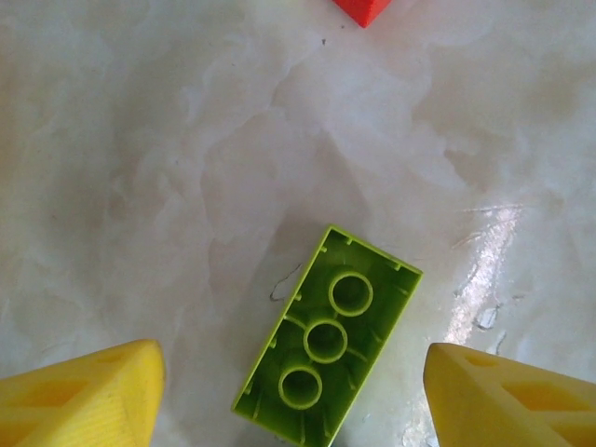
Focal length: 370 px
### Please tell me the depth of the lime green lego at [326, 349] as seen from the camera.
0.113 metres

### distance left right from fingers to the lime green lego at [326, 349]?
Right: 0.010 metres

